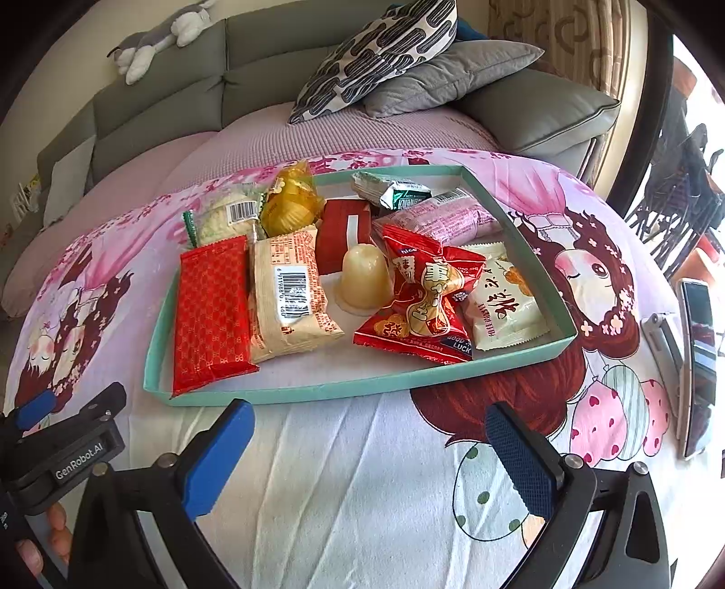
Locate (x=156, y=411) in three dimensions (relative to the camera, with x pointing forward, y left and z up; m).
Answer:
(0.158, 0.161, -0.070)

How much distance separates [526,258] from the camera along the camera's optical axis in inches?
7.68

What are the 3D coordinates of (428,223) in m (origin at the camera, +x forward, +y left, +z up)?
(0.202, -0.047, 0.074)

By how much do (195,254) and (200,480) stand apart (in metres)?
0.181

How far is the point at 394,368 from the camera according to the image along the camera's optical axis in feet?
0.566

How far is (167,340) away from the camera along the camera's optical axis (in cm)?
17.8

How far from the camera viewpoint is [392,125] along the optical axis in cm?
41.4

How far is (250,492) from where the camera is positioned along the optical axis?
12.9 centimetres

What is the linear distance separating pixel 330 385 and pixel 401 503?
77 mm

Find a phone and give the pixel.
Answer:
(698, 358)

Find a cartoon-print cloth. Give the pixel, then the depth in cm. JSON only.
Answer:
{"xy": [345, 476], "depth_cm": 13.6}

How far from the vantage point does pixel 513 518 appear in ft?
0.367

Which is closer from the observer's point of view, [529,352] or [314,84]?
[529,352]

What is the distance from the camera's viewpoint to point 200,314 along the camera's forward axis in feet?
0.516

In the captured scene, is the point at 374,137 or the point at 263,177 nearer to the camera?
the point at 263,177

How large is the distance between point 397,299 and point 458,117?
51.5cm

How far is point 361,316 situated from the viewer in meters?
0.195

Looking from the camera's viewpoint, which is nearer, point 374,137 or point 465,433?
point 465,433

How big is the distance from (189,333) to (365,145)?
38.6 cm
